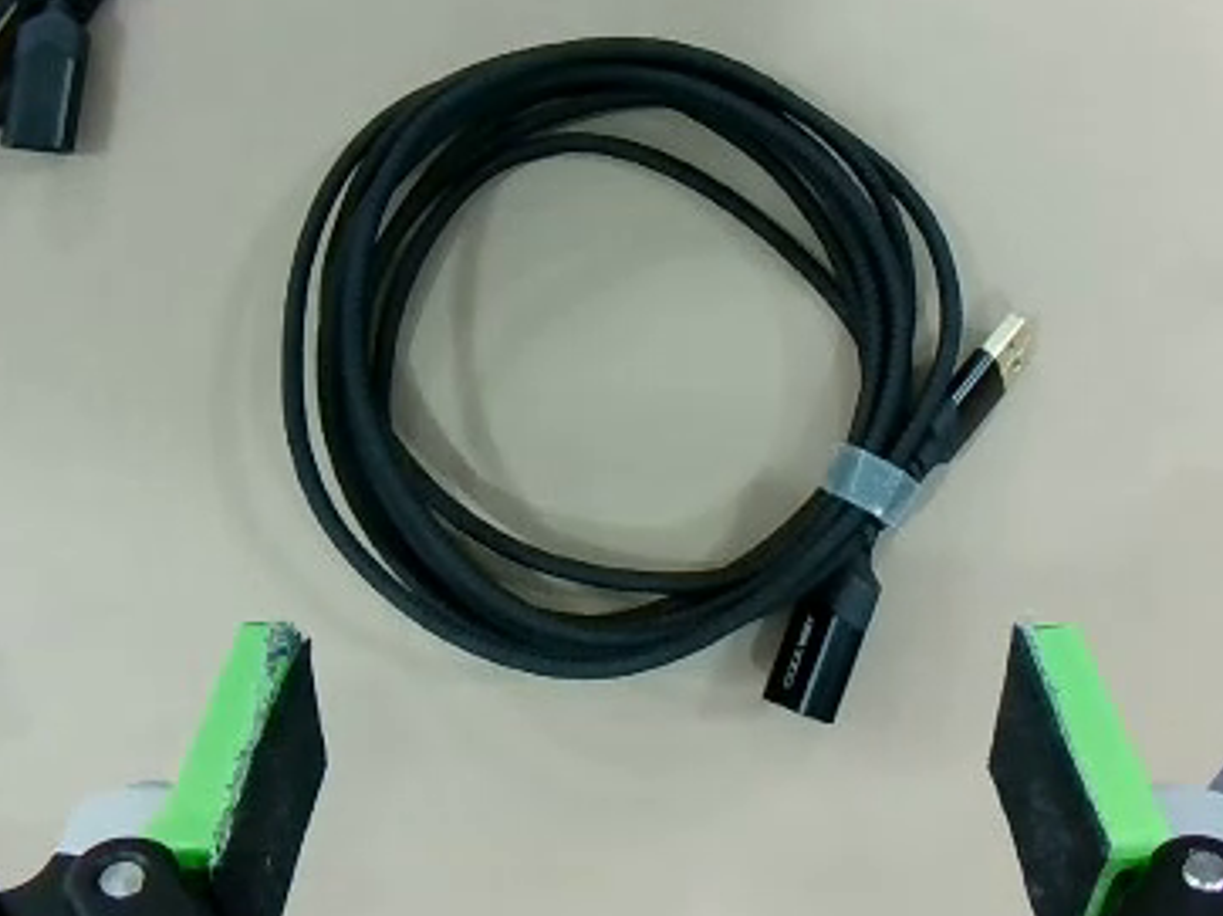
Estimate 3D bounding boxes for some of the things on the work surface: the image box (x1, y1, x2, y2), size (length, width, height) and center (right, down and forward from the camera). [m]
- black power plug cable: [284, 37, 1030, 720], [0.148, 0.130, 0.022], [0.000, -0.020, 0.249] m

